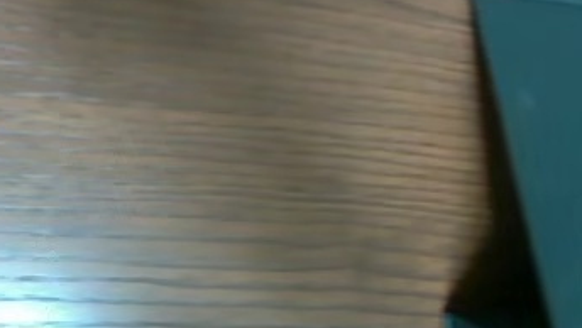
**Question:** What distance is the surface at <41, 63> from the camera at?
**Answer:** approximately 8.4 in

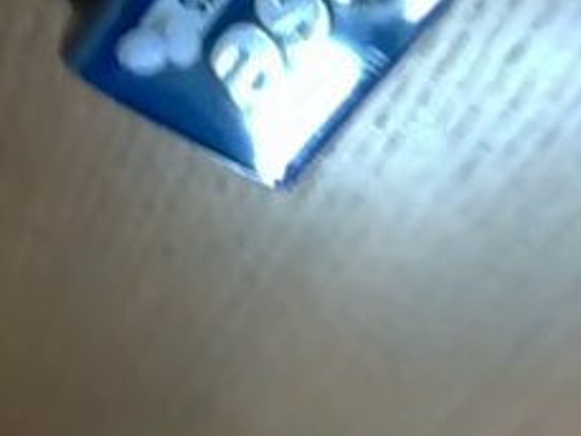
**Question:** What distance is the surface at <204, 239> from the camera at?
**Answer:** approximately 6.0 in

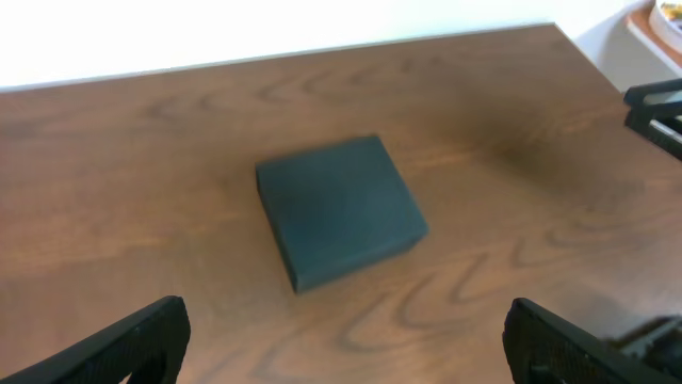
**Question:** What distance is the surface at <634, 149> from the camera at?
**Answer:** approximately 31.0 in

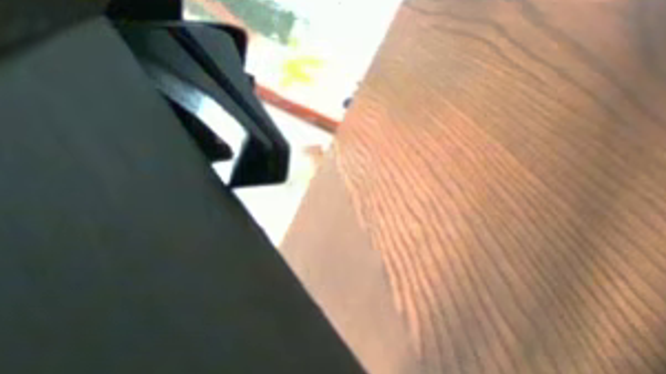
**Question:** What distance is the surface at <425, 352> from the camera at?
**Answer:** approximately 18.1 in

